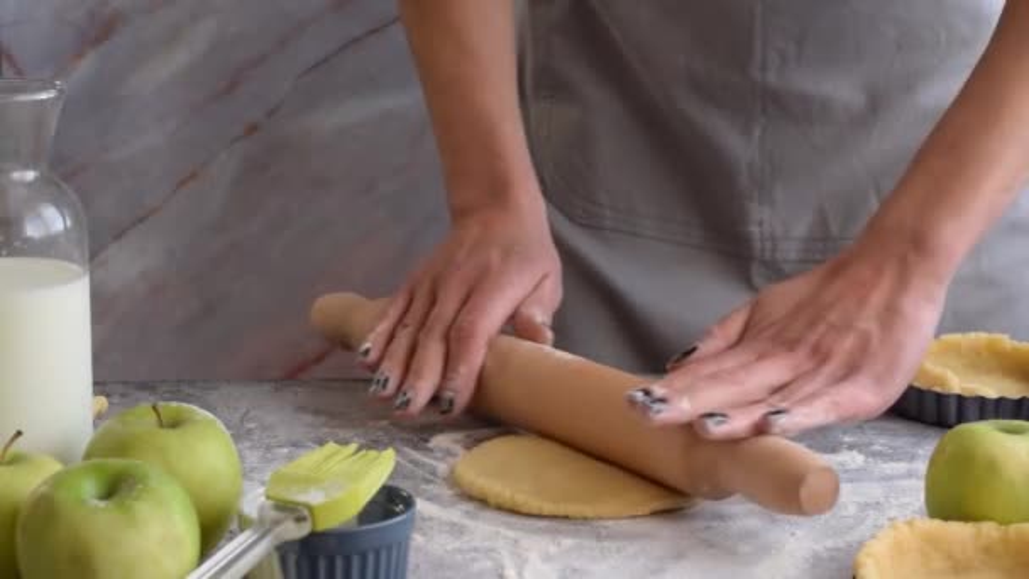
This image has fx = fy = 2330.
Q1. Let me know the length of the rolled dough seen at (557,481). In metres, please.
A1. 0.14 m.

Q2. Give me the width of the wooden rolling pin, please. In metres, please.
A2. 0.05 m.

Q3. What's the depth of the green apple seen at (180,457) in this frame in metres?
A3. 1.22 m.

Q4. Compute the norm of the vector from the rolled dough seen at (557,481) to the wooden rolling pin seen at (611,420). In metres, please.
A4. 0.05 m.

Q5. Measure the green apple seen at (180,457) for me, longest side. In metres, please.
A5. 0.08 m.

